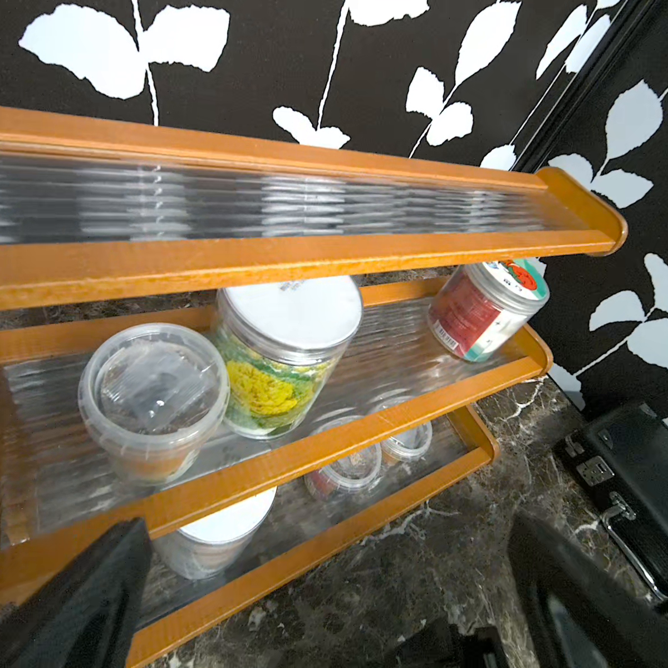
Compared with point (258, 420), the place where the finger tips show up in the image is lower.
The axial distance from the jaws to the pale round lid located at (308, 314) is 12 centimeters.
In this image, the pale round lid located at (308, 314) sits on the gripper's left.
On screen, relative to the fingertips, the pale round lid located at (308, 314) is higher.
